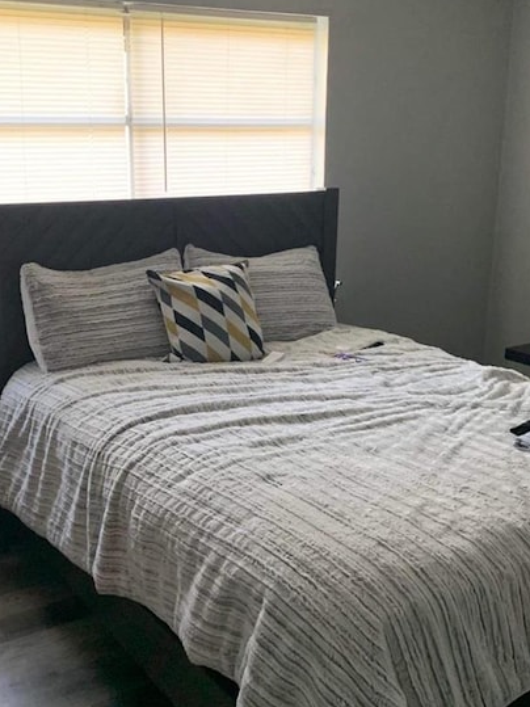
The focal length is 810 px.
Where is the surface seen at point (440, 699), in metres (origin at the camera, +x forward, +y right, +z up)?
(1.48, 0.32, -0.64)

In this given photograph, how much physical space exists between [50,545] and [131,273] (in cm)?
104

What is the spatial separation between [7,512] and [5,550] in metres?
0.14

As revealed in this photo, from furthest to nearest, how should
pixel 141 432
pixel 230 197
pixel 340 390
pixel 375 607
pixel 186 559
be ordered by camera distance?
pixel 230 197 > pixel 340 390 > pixel 141 432 > pixel 186 559 > pixel 375 607

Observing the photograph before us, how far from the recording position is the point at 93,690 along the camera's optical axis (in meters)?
2.25

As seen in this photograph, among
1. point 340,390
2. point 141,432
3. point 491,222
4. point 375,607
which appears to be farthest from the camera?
point 491,222

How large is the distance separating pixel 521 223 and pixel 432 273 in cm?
55

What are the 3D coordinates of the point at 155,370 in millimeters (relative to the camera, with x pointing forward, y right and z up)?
(2807, -380, -60)

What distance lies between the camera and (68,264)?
120 inches

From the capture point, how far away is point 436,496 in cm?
184

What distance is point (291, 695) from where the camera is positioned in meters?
1.50

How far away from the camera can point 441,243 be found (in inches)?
166

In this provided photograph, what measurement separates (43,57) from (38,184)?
46cm

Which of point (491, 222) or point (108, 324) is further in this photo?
point (491, 222)

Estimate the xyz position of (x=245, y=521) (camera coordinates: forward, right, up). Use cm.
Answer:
(175, -4, -36)

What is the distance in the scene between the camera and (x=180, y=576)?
182 centimetres

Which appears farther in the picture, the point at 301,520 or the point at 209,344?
the point at 209,344

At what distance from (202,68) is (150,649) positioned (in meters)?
2.33

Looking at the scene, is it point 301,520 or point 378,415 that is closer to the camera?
point 301,520

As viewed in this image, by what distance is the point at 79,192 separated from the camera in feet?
10.5

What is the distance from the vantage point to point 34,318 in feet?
9.31

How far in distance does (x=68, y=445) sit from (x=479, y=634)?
1297 millimetres

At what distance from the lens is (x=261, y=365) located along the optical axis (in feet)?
9.55
